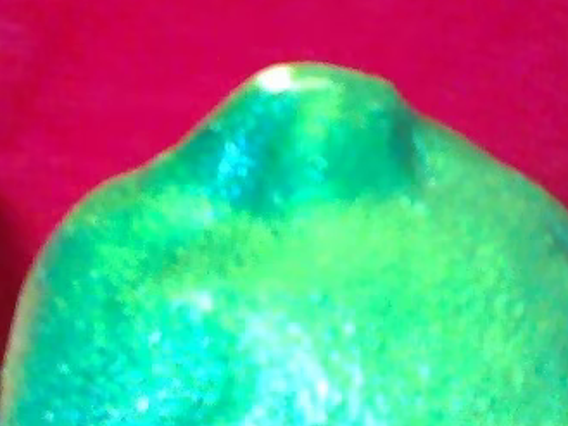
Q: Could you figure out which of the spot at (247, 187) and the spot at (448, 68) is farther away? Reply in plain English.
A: The spot at (448, 68), by depth.
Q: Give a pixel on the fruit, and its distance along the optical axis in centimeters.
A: (328, 349), 7.9 cm
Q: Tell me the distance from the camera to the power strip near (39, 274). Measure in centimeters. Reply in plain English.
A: I can't find the power strip in this picture.
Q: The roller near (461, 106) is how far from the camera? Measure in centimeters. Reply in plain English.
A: I'd need a view that shows the roller, and this one doesn't.
